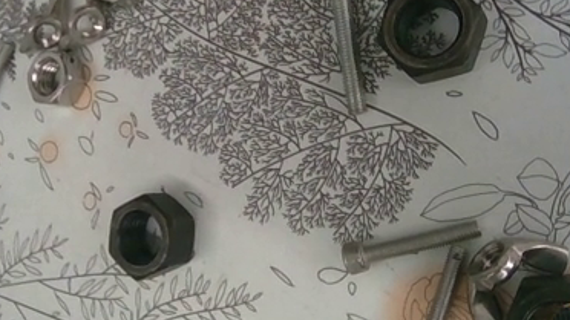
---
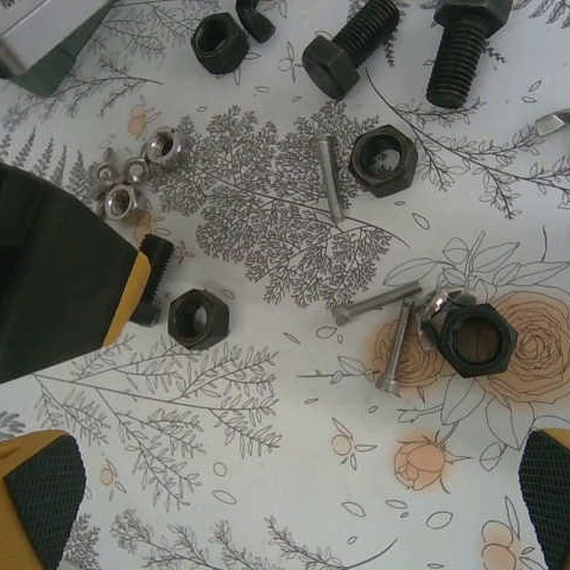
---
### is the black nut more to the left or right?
right

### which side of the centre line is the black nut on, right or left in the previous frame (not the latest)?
left

